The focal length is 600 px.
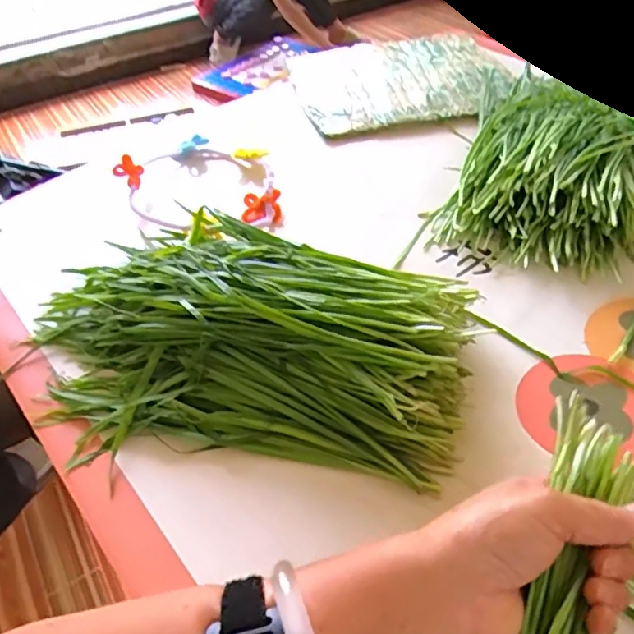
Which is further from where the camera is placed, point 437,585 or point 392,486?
point 392,486

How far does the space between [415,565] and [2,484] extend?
0.92m

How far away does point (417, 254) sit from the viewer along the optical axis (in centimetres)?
55.1

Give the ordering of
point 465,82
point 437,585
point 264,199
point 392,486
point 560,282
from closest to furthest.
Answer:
1. point 437,585
2. point 392,486
3. point 560,282
4. point 264,199
5. point 465,82

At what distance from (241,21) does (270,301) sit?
262.6cm

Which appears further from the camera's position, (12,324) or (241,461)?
(12,324)

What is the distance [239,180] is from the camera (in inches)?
27.57

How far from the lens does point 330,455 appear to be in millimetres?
400

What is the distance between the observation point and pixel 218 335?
1.415 ft

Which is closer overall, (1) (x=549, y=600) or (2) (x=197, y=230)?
(1) (x=549, y=600)

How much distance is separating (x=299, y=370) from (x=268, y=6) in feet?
8.53

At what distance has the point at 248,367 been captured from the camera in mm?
431

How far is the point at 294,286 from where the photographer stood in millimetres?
424

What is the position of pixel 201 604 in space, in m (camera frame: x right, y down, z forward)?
(-0.052, 0.131, 0.272)

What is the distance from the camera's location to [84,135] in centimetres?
235.6

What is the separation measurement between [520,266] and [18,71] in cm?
262.3

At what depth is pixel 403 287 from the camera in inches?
15.71

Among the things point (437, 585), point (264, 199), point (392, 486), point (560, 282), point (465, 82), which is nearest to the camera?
point (437, 585)

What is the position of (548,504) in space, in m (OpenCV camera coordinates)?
(0.109, 0.088, 0.282)

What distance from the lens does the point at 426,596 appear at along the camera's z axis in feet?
0.87

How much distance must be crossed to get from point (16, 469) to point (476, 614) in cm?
92.7

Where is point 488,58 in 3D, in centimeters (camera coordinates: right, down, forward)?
(23.7, -35.8, 83.1)

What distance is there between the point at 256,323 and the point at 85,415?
14.5cm
